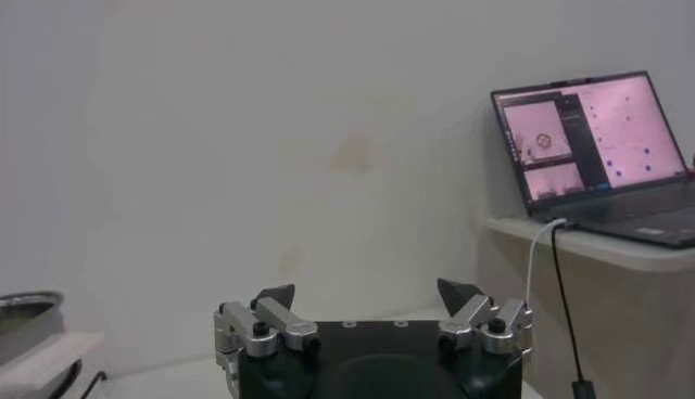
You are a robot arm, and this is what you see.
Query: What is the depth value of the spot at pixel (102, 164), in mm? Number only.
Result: 605
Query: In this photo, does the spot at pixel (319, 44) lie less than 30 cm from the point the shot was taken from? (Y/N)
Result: N
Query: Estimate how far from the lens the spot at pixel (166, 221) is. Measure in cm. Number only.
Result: 62.9
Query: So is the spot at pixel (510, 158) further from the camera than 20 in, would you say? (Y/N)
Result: Y
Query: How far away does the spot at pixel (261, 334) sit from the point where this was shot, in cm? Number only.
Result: 14.6
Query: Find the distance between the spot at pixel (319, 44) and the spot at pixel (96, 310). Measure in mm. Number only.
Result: 617
